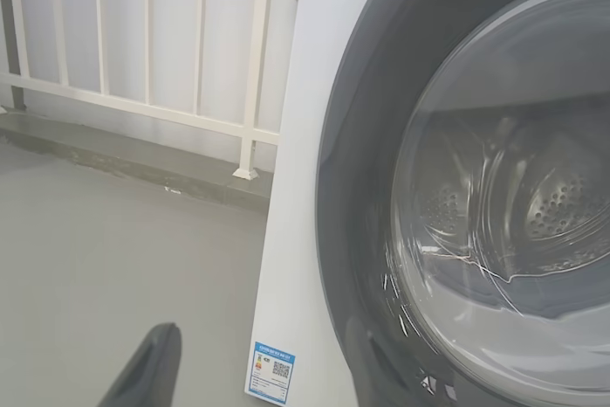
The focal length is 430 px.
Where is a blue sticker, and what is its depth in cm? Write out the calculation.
Location: (272, 373)
Endpoints: (248, 369), (290, 377)
Span in pixels = sqrt((290 - 248)**2 + (377 - 369)**2) = 43 px
True span ~ 6.7 cm
Depth = focal length * true span / span in pixels = 430 * 6.7 / 43 = 67.0 cm
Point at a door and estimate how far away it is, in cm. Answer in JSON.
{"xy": [591, 196], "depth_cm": 44.7}
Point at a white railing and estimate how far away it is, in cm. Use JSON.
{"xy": [148, 40], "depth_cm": 120.9}
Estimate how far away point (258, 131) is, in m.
1.232
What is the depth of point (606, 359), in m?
0.480
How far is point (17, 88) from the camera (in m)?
1.455
